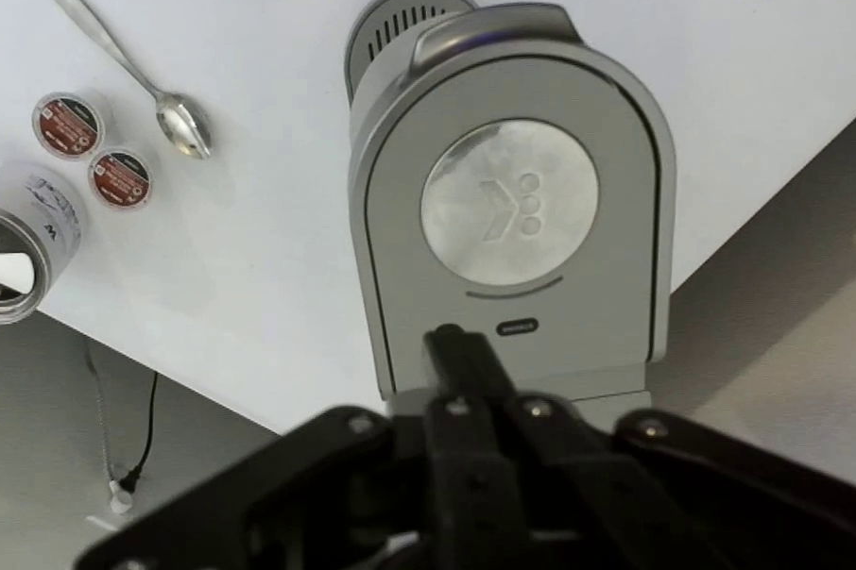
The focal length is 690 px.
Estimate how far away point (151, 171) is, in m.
0.508
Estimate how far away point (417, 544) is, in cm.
9.7
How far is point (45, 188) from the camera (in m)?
0.520
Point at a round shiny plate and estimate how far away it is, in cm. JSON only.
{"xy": [511, 202], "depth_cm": 24.3}
